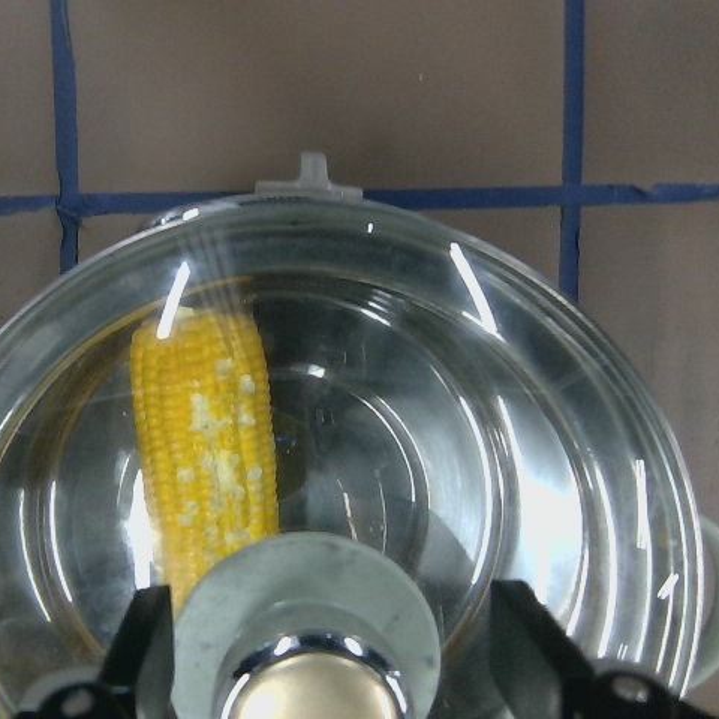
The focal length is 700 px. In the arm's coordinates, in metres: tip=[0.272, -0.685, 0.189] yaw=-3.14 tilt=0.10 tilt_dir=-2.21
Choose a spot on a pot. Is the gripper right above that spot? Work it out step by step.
Pot: pixel (465, 430)
Where the gripper would land: (325, 601)
Gap right in the image ≈ 0.075 m
Gap up in the image ≈ 0.023 m
Image right, in the arm's axes = (cos(yaw), sin(yaw)) = (cos(-3.14), sin(-3.14)) = (-1.000, -0.002)
Image up, in the arm's axes = (-sin(yaw), cos(yaw)) = (0.002, -1.000)
Move = gap right × image right + gap up × image up = 0.075 × (-1.000, -0.002) + 0.023 × (0.002, -1.000) = (-0.075, -0.023) m
Target = tip + move = (0.272, -0.685) + (-0.075, -0.023) = (0.197, -0.708) m
Length of the move = √((-0.075)² + (-0.023)²) = 0.078 m
Lined up (within 0.02 m)? 0.078 ≥ 0.02, so no
